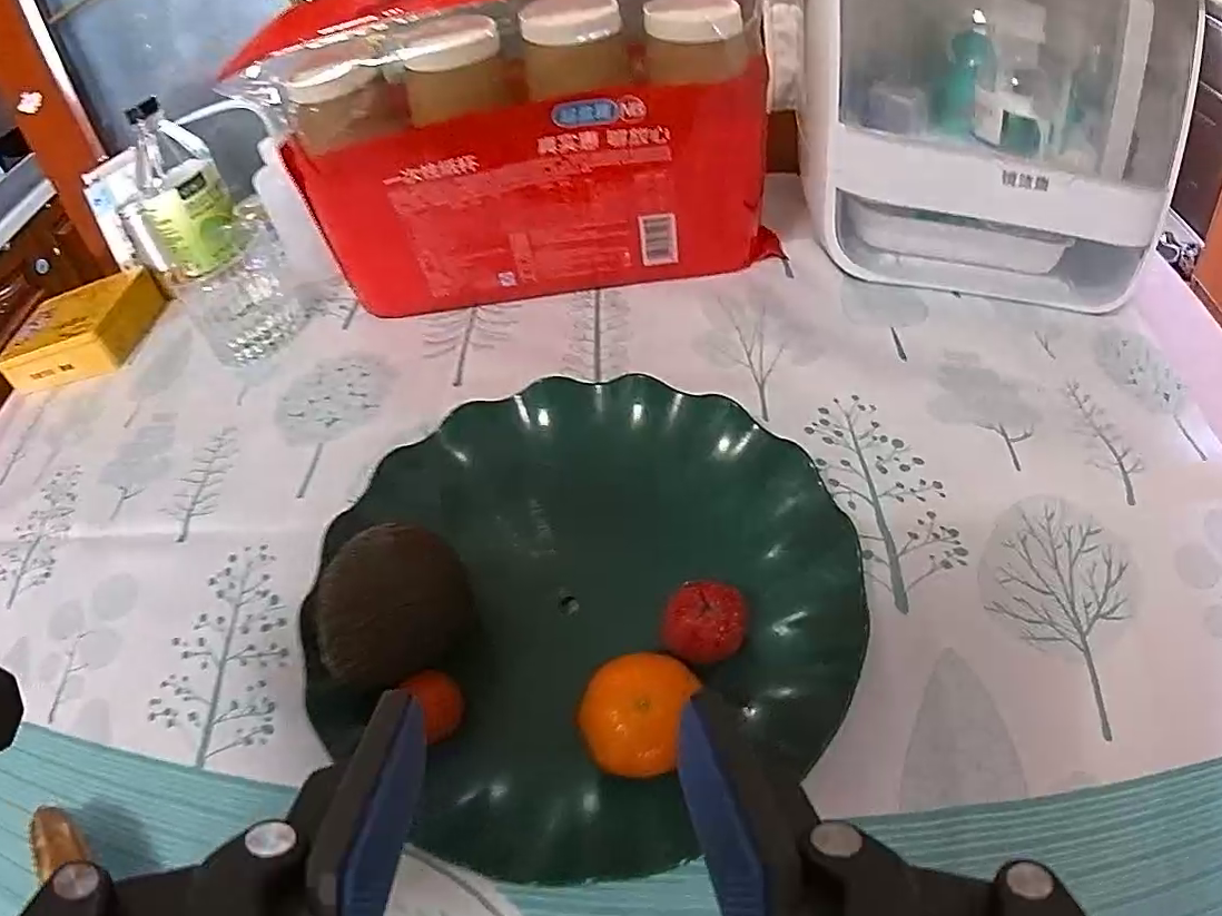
<question>A vertical partition drawn in the image halfway between the small orange at <631, 707> and the dark brown fruit at <395, 597> splits the picture in two. Which part holds the dark brown fruit at <395, 597>: left or right?
A) left B) right</question>
<answer>A</answer>
<question>Would a gripper moving from the dark brown fruit at <395, 597> to the small orange at <631, 707> need to go rightward in the frame?
A) no B) yes</question>
<answer>B</answer>
